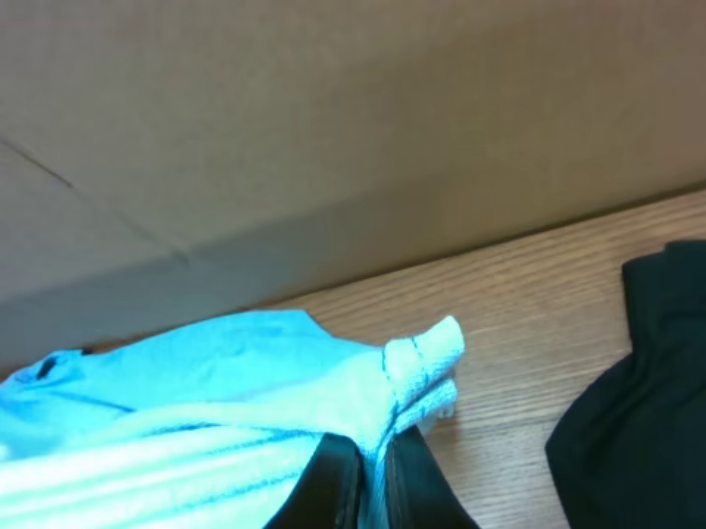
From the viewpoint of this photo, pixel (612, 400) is 37.6 cm away.
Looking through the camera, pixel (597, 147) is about 35.8 cm away.
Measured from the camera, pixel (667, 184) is 43.5 cm away.
